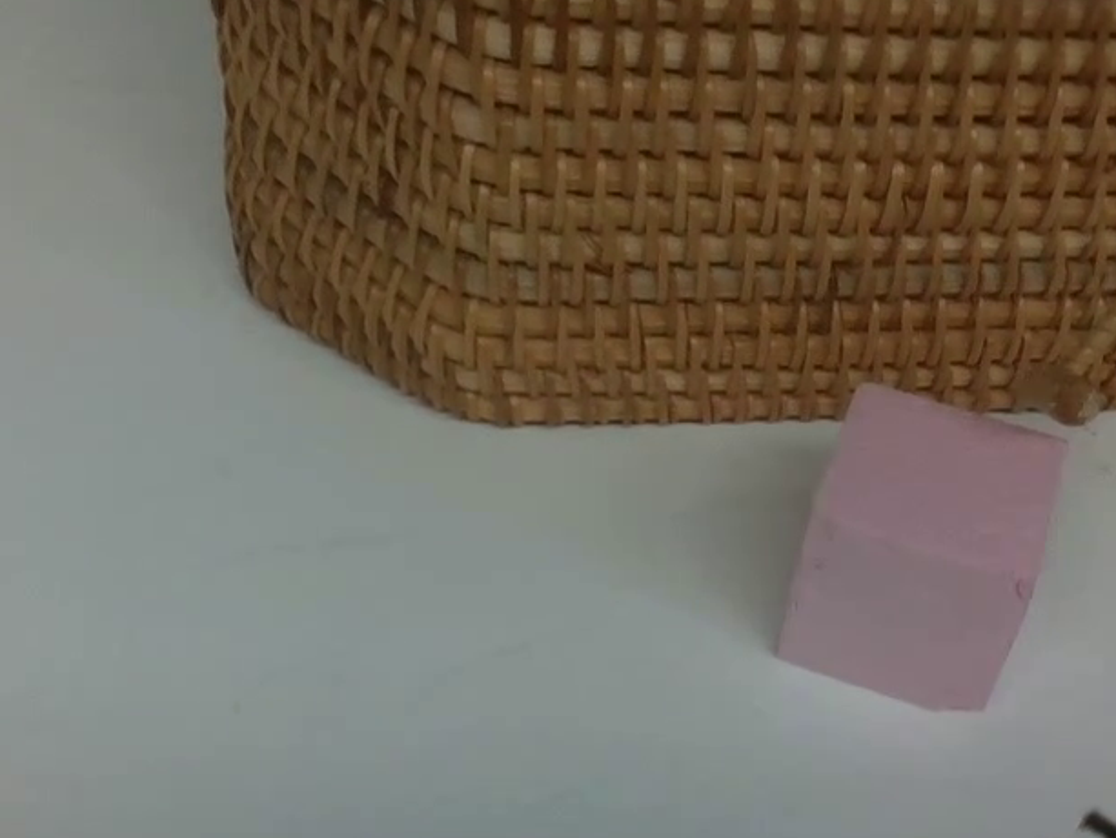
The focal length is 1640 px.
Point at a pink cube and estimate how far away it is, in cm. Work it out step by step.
Position in the image: (938, 483)
Edge pixels: (880, 691), (964, 412)
Apparent span = sqrt((964 - 880)^2 + (691 - 412)^2) = 291 px
Real span ≈ 4.6 cm
Distance from the camera = focal length * real span / apparent span = 1640 * 4.6 / 291 = 25.9 cm
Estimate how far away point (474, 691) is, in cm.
26.0
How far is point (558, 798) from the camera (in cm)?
24.7
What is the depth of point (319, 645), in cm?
26.3
